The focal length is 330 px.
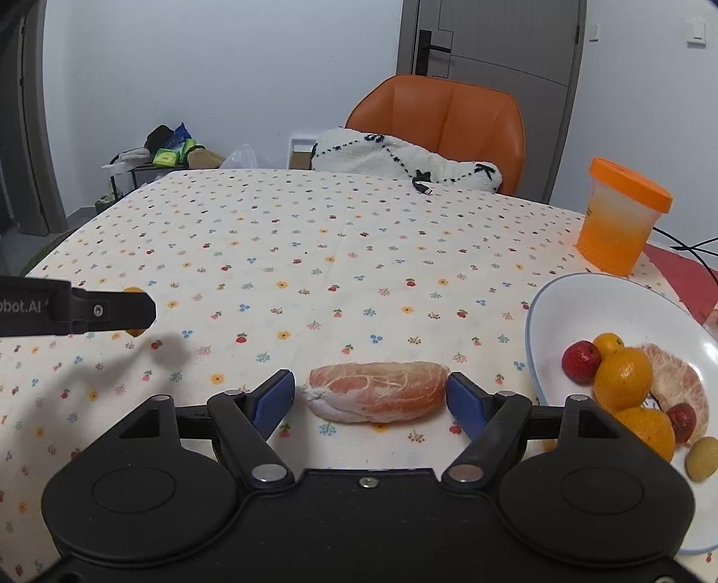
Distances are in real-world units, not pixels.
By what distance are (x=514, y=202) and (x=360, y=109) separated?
577 mm

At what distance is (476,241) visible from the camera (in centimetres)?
30.8

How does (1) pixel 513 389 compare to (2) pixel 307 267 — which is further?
(2) pixel 307 267

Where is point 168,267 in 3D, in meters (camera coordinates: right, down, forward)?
(-0.165, -0.023, 0.239)

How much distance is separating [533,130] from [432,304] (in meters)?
1.615

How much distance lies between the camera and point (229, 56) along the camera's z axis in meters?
1.269

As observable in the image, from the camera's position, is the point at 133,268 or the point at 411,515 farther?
the point at 133,268

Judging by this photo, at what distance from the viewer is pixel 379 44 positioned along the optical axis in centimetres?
122.9

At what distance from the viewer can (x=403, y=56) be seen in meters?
1.249

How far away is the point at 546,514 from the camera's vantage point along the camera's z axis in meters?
0.041

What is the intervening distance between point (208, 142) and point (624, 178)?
1.893m

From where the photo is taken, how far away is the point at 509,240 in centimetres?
32.2

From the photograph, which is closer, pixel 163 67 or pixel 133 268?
pixel 133 268

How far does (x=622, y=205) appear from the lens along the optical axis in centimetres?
25.3

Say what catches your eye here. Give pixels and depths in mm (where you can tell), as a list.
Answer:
- peeled pomelo segment (377, 393): 131 mm
- small green fruit (702, 458)
- orange-lidded cup (622, 215): 259 mm
- white bowl (628, 301): 200 mm

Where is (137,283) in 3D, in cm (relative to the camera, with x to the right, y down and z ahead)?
(-18.4, -1.0, 22.0)

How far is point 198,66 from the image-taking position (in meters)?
1.294

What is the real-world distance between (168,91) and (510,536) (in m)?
2.118
